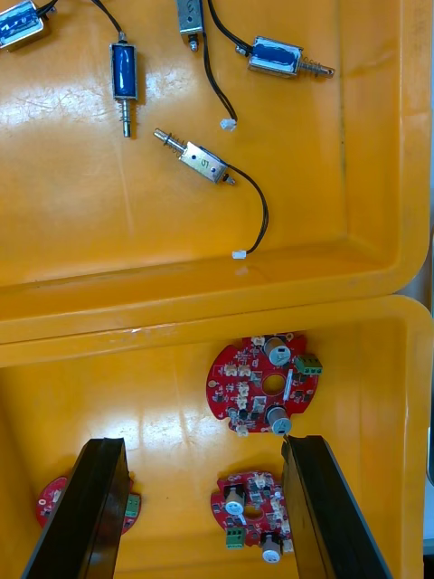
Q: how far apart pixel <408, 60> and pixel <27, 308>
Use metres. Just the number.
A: 0.248
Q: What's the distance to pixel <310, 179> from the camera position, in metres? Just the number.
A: 0.244
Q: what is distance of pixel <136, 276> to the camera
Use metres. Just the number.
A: 0.249
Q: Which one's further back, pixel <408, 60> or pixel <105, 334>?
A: pixel <105, 334>
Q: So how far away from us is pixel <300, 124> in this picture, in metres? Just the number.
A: 0.234
